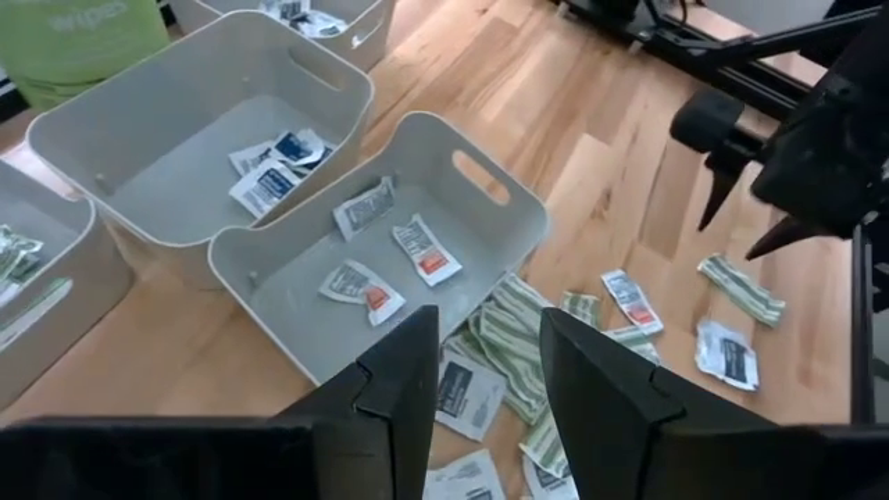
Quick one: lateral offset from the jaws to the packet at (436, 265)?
Around 1.9 cm left.
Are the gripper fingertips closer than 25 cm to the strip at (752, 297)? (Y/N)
N.
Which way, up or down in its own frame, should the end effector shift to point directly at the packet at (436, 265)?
Shift down.
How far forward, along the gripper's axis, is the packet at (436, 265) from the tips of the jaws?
24.2 cm in the pointing direction.
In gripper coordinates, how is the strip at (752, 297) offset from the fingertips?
You'd move 27.5 cm right, 12.7 cm down and 28.4 cm forward.
